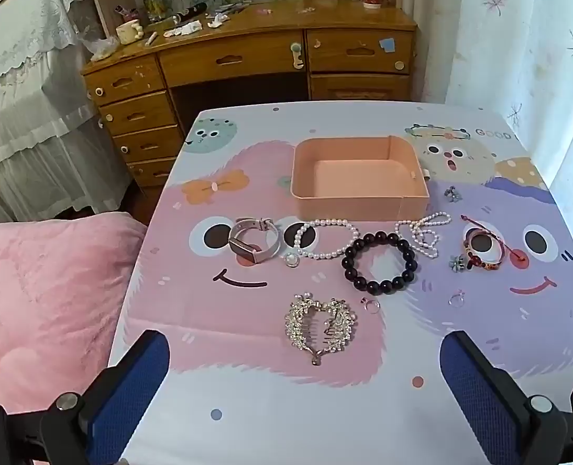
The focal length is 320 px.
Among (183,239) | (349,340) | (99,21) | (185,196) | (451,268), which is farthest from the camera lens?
(99,21)

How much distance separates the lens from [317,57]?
35.77 inches

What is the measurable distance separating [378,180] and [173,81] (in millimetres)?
873

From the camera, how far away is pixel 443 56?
68.5 centimetres

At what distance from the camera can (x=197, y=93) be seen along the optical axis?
1163mm

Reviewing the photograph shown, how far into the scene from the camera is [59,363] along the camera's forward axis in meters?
0.476

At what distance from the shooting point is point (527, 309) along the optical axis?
12.26 inches

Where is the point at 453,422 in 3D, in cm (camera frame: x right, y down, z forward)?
(16.9, 19.4, 25.5)

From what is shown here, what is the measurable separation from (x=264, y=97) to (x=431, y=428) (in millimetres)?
1126

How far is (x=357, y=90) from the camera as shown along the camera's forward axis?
99.0 cm

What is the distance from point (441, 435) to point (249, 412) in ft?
0.659

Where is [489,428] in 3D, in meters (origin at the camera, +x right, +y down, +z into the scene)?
(0.059, 0.057, 0.067)

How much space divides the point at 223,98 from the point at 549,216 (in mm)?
1188

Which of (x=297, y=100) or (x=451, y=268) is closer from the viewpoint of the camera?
(x=451, y=268)

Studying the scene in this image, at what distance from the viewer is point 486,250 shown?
37.1 cm

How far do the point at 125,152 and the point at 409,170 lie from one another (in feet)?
3.950

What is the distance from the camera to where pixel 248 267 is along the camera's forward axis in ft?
1.320

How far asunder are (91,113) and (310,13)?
96.5cm

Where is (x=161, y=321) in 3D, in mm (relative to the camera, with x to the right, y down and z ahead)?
(-157, 110, 370)

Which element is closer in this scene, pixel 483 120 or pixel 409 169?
pixel 409 169

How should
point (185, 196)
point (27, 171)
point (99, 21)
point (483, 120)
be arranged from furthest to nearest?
point (27, 171), point (99, 21), point (483, 120), point (185, 196)

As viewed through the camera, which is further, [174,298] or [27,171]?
[27,171]

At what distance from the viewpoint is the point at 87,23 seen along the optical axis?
0.944 m
